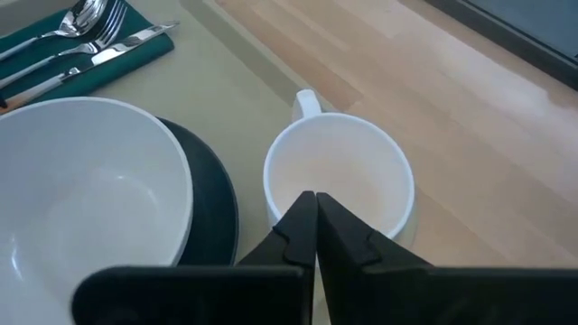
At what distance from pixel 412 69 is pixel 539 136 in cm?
15.0

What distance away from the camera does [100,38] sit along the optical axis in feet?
1.04

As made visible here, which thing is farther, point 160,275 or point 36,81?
point 36,81

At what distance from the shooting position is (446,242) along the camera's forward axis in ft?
0.82

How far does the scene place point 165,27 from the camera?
1.083ft

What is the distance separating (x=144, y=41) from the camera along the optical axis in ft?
1.04

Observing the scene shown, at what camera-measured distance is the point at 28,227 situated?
0.20 m

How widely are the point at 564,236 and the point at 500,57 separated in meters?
0.22

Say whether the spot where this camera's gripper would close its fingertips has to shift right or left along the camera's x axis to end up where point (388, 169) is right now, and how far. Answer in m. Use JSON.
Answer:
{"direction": "right", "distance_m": 0.055}

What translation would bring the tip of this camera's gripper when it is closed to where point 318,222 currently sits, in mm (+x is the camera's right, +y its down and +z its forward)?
(-2, -1, -24)

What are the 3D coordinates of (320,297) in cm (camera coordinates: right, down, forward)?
(2.3, 10.3, 22.2)

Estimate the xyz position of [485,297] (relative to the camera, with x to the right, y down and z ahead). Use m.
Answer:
(0.023, 0.016, 0.035)

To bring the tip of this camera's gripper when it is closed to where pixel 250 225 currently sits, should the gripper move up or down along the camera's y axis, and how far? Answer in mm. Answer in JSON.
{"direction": "down", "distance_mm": 33}

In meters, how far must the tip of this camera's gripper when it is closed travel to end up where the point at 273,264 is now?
0.05

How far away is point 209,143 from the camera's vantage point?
275mm

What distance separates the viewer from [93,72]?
29.7 centimetres

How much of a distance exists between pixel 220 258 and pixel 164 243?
0.04m

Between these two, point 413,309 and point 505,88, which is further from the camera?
point 505,88

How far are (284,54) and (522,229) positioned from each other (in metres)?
0.29

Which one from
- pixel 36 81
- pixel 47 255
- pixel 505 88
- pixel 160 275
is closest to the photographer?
pixel 160 275

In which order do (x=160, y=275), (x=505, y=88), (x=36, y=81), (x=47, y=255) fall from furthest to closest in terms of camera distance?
(x=505, y=88) > (x=36, y=81) > (x=47, y=255) > (x=160, y=275)

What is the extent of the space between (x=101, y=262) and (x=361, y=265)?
0.726 ft

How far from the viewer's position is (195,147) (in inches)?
10.55

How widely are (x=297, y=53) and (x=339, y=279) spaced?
12.09 inches

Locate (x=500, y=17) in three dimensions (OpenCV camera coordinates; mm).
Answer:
(267, -183, 366)

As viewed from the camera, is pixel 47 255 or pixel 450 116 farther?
pixel 450 116

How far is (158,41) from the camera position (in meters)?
0.32
